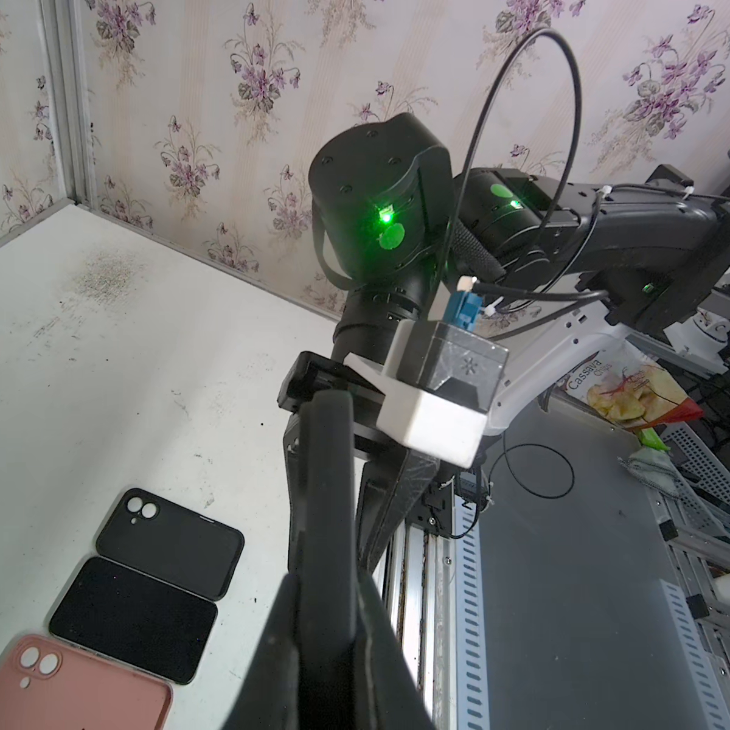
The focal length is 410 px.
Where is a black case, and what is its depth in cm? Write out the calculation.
Position in the image: (170, 543)
Edge pixels: (108, 516), (234, 570)
Span in the image = √((234 - 108)² + (570 - 516)²) = 137 px
Actual span ≈ 15.3 cm
Distance from the camera = focal length · actual span / span in the image = 410 · 15.3 / 137 = 45.8 cm
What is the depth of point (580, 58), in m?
0.559
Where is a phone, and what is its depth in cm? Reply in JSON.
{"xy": [325, 505], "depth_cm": 8.3}
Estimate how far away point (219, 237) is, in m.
0.852
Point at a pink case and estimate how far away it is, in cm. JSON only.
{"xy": [70, 689], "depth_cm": 36.7}
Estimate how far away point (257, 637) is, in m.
0.440
